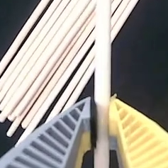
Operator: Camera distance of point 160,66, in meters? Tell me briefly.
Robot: From the viewpoint of this photo, point 160,66 is 0.270 meters away.
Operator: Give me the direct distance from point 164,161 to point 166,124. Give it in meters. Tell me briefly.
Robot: From point 164,161 to point 166,124 it is 0.180 meters.
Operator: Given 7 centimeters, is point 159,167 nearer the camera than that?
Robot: nope
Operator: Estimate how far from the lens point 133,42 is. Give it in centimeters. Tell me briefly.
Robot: The depth of point 133,42 is 27.0 centimeters.
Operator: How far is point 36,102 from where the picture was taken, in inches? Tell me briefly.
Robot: From the viewpoint of this photo, point 36,102 is 11.0 inches away.
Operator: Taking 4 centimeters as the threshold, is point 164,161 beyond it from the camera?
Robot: yep
